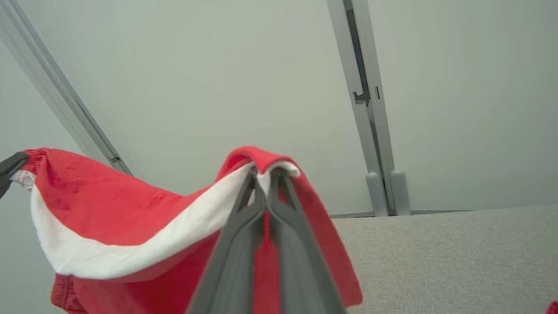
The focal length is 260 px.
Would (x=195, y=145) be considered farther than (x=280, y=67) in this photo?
Yes

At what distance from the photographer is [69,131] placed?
910mm

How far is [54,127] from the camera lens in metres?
0.86

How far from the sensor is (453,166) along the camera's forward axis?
0.74 meters

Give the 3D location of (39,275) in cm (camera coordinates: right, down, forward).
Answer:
(-71.5, 35.7, 70.4)

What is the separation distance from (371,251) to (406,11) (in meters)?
0.51

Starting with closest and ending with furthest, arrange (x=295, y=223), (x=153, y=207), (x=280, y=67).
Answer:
(x=295, y=223), (x=153, y=207), (x=280, y=67)

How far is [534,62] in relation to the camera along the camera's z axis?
0.56 meters

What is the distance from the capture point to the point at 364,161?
0.81m

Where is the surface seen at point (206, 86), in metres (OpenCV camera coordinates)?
(-0.230, -0.223, 0.800)

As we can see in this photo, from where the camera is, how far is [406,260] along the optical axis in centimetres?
39.9

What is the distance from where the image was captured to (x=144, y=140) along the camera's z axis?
3.256 ft

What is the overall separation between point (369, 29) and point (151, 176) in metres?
0.99

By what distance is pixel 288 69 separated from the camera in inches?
28.12

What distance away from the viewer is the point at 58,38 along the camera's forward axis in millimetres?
833

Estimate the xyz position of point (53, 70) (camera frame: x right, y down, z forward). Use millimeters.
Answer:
(-842, -322, 874)

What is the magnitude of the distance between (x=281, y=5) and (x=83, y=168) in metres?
0.60

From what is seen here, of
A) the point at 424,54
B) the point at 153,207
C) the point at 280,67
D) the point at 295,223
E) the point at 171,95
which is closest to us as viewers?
the point at 295,223

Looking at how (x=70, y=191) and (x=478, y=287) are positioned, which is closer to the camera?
(x=70, y=191)

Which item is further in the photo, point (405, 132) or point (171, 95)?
point (171, 95)

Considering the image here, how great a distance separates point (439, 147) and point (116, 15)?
39.87 inches

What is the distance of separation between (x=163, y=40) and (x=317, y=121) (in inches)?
20.73

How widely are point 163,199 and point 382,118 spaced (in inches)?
25.89
